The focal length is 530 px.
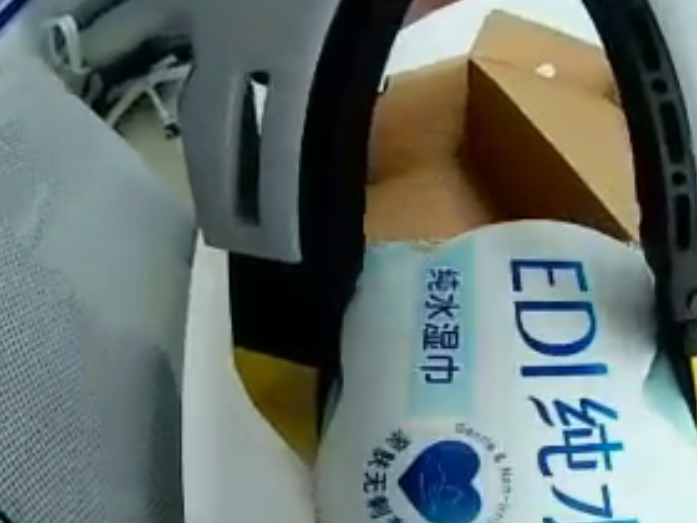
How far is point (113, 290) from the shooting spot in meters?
0.340

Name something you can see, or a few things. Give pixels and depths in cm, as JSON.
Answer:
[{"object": "pack", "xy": [516, 479], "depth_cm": 7.1}, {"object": "brown cardboard shoe box", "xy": [553, 118], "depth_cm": 31.5}]

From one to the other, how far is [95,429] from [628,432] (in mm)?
305

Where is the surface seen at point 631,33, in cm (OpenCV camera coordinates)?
(3.8, -3.5, 6.4)

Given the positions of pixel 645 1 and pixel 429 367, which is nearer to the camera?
pixel 645 1

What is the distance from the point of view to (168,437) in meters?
0.332

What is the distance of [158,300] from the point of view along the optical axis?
1.225 ft

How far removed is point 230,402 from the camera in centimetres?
31.5

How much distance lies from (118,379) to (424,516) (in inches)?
11.73

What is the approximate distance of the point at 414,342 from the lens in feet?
0.312

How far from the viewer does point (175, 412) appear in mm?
347

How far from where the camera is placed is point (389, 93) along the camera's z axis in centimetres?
35.9

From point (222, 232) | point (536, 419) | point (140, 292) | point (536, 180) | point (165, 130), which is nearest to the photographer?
point (536, 419)

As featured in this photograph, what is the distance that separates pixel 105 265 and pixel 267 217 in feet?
0.963

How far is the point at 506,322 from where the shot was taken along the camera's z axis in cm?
9.2

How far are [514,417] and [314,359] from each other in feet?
0.139

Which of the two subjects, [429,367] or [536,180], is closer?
[429,367]

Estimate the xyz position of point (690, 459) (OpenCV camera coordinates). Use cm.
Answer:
(5.4, 3.3, 6.9)
